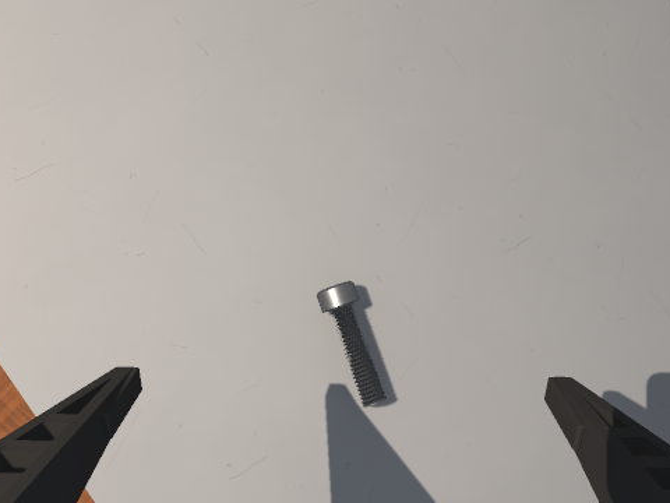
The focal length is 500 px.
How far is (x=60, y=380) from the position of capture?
0.727 ft

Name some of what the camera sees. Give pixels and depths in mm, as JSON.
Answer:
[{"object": "bolt", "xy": [355, 347], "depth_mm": 224}]

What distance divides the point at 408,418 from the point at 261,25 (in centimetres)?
21.5

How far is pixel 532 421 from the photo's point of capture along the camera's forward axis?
0.239 meters

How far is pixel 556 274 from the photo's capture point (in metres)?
0.256

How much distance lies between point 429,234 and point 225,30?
15.2cm

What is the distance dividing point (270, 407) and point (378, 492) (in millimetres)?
63

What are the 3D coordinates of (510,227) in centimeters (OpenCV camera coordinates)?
(9.2, -1.3, 25.8)

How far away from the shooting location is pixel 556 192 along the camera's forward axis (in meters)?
0.265

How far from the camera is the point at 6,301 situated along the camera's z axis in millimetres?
226

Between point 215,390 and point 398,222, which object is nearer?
point 215,390

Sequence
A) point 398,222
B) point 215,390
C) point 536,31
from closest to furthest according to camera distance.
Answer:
point 215,390, point 398,222, point 536,31

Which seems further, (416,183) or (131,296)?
(416,183)

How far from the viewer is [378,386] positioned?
223 millimetres

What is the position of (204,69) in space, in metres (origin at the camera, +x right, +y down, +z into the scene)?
(-0.067, -0.094, 0.258)

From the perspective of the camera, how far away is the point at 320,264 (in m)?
0.244

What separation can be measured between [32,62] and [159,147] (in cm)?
7.7

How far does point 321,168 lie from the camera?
25.4 centimetres
